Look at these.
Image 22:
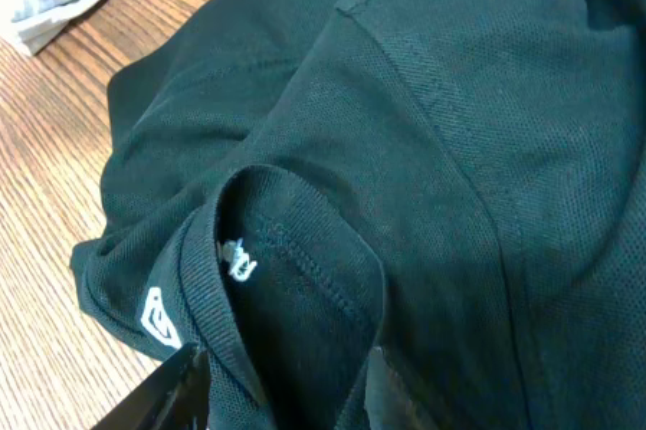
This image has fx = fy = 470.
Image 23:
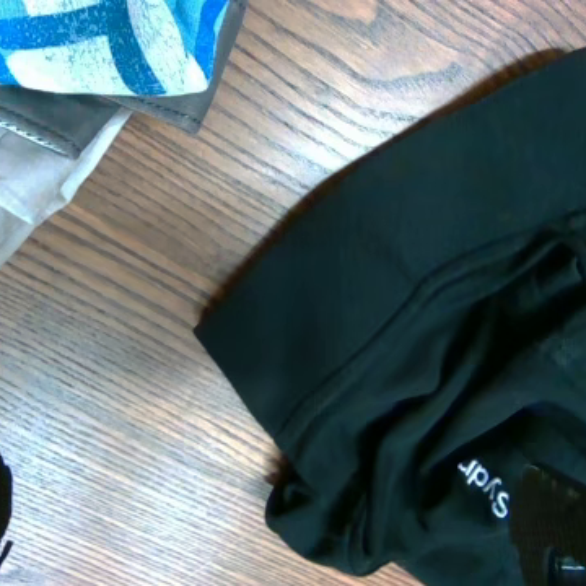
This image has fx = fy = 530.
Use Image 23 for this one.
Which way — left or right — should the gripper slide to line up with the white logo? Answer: Right.
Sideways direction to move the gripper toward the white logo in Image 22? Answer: Left.
